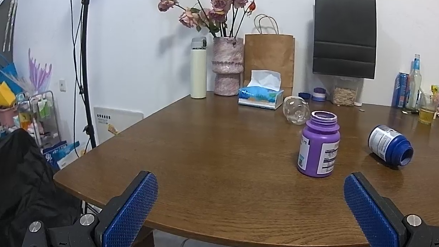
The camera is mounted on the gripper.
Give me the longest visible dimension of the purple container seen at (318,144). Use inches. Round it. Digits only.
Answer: 4
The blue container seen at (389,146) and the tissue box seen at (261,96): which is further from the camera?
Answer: tissue box
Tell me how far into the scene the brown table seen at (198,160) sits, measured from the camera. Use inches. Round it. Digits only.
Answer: 15
